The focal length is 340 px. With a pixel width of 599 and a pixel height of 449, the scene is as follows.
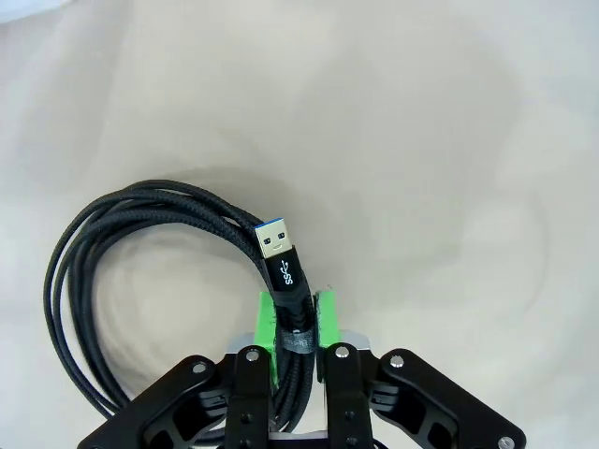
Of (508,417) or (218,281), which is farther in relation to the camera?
(508,417)

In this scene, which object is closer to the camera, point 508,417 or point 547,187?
point 547,187

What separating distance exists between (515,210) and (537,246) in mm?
31

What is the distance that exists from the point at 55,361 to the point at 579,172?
14.13 inches

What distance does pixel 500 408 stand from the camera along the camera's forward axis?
199mm

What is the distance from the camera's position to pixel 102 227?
0.145m

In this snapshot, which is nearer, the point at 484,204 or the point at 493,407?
the point at 484,204

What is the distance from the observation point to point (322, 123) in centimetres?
14.6

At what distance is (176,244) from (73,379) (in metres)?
0.107

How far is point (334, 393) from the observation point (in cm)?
8.7

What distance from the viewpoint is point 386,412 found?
9.9 centimetres

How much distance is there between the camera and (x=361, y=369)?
10.2 centimetres

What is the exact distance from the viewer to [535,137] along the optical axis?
151 mm

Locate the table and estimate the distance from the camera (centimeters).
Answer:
(421, 140), 14.9 centimeters

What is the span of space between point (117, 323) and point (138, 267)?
0.130ft

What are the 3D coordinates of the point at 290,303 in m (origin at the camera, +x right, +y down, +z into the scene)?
(-0.003, 0.029, 0.134)

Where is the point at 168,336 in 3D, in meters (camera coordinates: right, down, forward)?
(-0.071, 0.058, 0.169)

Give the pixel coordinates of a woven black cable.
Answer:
(160, 198)

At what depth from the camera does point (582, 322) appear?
0.610 feet
